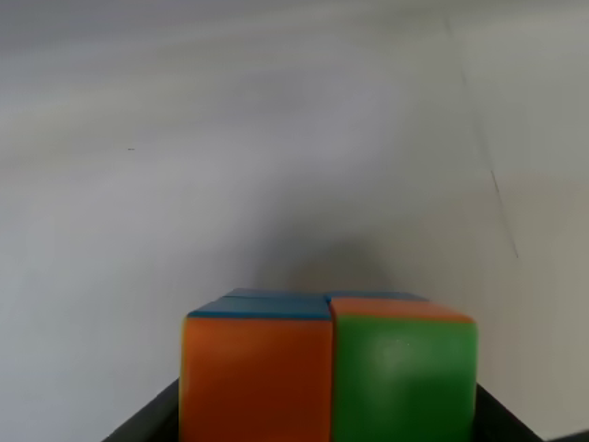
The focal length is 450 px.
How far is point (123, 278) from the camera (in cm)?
15.0
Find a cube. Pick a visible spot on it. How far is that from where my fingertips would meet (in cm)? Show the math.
Where the fingertips would meet: at (330, 383), depth ~ 9.9 cm
Cube: at (405, 345), depth ~ 8.5 cm
Ahead = object depth - fingertip depth = 8.5 - 9.9 = -1.4 cm
Right of the fingertips ~ 1.4 cm
Down from the fingertips ~ -1.1 cm
Straight-line distance = sqrt(ahead**2 + right**2 + down**2) = sqrt((-1.4)**2 + 1.4**2 + (-1.1)**2) = 2.3 cm
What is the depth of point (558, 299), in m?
0.154
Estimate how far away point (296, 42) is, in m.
0.174
